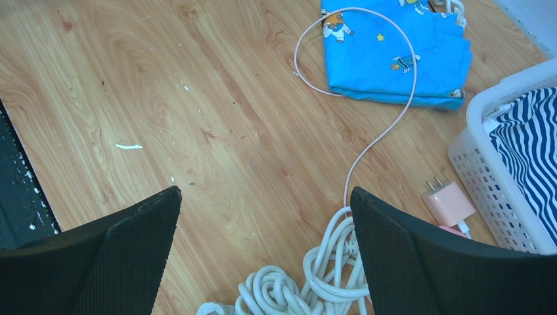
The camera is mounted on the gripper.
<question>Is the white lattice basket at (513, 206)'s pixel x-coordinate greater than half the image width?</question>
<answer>Yes.</answer>
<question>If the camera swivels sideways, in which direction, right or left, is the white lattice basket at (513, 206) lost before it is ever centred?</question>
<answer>Left.</answer>
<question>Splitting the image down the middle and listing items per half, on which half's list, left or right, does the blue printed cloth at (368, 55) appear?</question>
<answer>Right.</answer>
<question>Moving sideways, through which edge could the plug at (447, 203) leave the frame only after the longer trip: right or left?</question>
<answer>Left.</answer>
